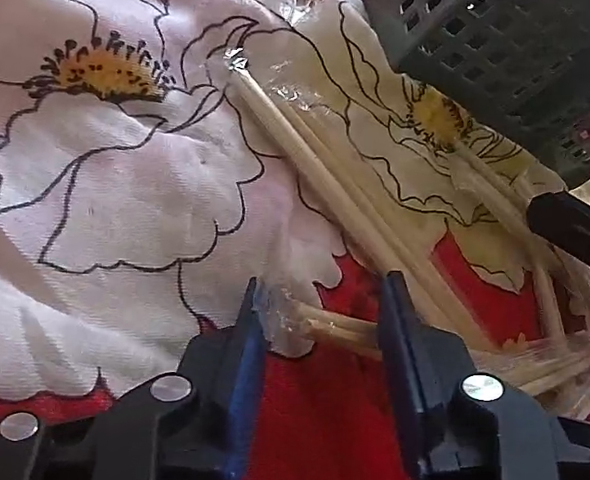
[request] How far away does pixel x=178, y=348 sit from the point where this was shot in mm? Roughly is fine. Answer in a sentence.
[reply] The depth is 107 millimeters.
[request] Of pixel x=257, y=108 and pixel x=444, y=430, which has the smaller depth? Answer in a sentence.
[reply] Pixel x=444, y=430 sits closer.
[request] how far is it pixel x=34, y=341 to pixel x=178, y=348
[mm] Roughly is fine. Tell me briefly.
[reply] Looks like 32 millimeters.
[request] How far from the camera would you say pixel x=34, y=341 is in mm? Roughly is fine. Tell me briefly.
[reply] Looks like 89 millimeters.
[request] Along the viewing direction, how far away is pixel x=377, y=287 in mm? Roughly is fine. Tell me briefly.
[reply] About 152 millimeters from the camera.
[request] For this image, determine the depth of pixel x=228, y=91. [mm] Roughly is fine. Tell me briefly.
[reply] Around 148 millimeters.
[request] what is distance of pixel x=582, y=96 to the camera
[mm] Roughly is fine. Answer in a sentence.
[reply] It's about 219 millimeters away.
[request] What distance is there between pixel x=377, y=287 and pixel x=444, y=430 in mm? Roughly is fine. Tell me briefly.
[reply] approx 78 millimeters
